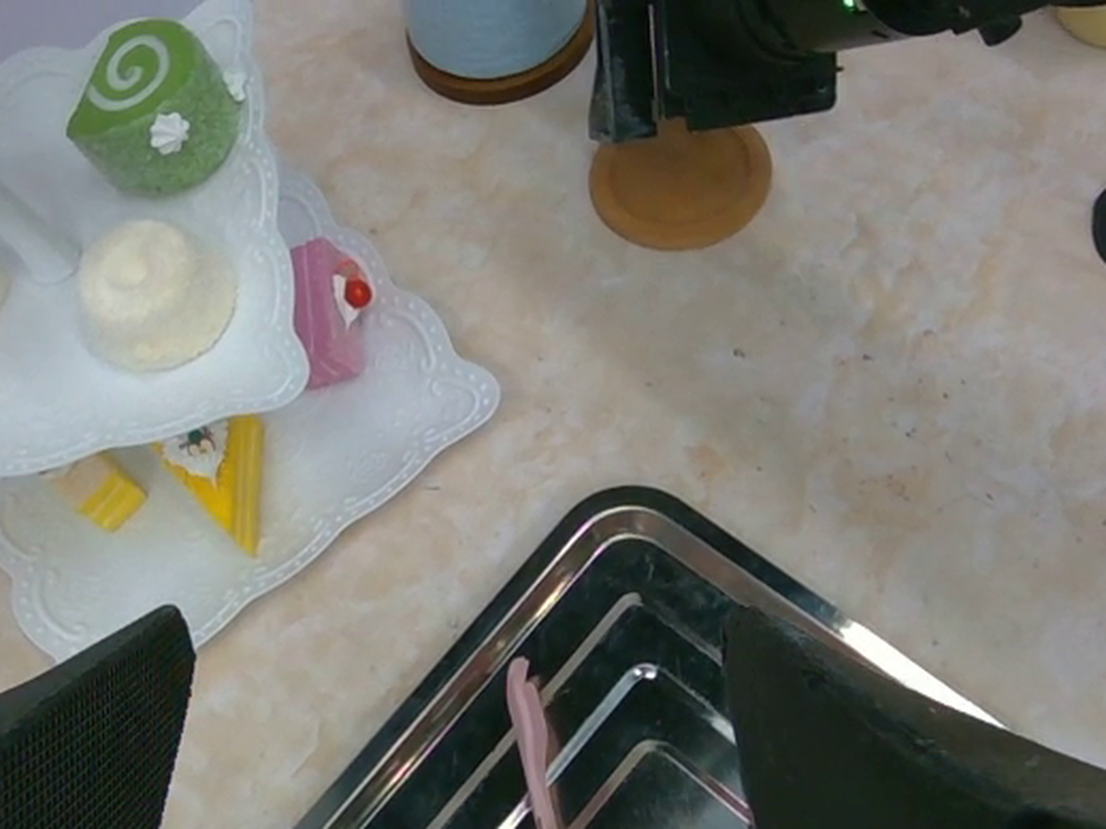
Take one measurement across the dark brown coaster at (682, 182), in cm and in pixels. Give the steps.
True size ≈ 8.9 cm
Edge pixels: (589, 186), (768, 186)
Apparent size = 768 − 589 = 179 px
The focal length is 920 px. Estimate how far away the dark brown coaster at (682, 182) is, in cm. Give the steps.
Depth = focal length × true size / apparent size = 920 × 8.9 / 179 = 45.7 cm
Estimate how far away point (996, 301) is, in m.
0.414
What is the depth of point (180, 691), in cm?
14.2
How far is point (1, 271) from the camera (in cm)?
35.1
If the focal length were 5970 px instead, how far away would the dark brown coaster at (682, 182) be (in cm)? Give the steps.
Depth = focal length × true size / apparent size = 5970 × 8.9 / 179 = 296.8 cm
